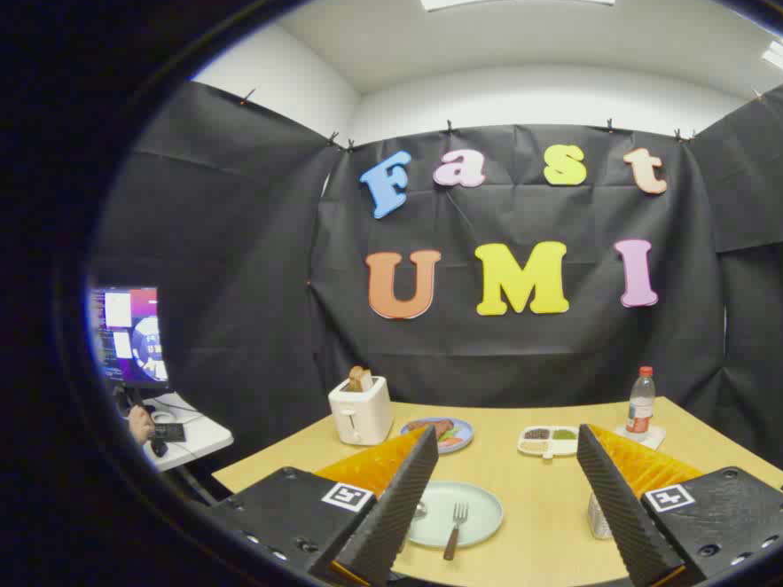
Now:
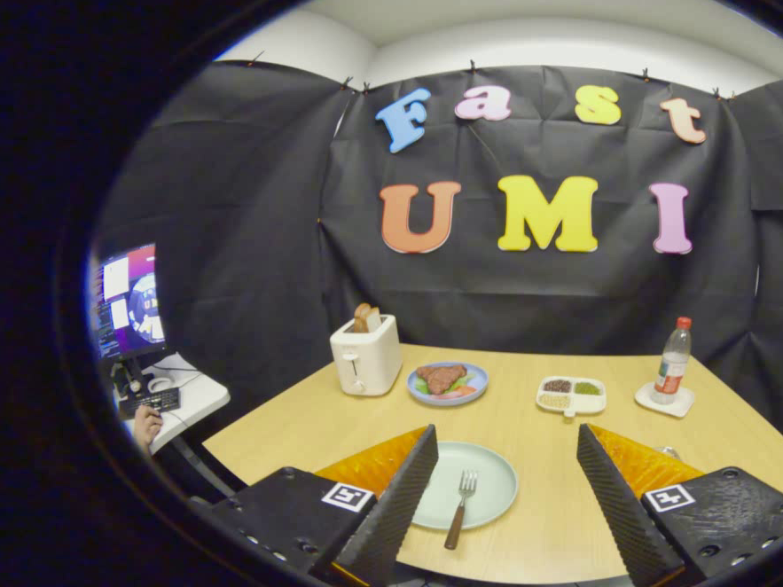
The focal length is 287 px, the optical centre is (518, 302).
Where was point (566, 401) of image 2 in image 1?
[544, 446]
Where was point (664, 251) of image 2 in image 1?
[631, 305]
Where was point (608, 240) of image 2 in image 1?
[579, 300]
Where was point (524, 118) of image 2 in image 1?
[497, 183]
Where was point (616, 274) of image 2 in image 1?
[588, 331]
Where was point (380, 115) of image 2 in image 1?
[364, 178]
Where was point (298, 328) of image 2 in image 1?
[293, 383]
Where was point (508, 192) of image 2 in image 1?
[484, 260]
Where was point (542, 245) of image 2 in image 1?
[517, 309]
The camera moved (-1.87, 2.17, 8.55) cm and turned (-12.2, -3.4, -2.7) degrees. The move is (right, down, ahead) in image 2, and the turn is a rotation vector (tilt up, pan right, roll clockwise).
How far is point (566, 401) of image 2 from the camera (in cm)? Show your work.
Match in image 1: (544, 446)
Lens distortion: too large to triangulate
Depth by eye ≈ 59.6 cm
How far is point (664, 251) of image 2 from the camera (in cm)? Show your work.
Match in image 1: (631, 305)
Lens distortion: too large to triangulate
Depth by eye ≈ 90.9 cm
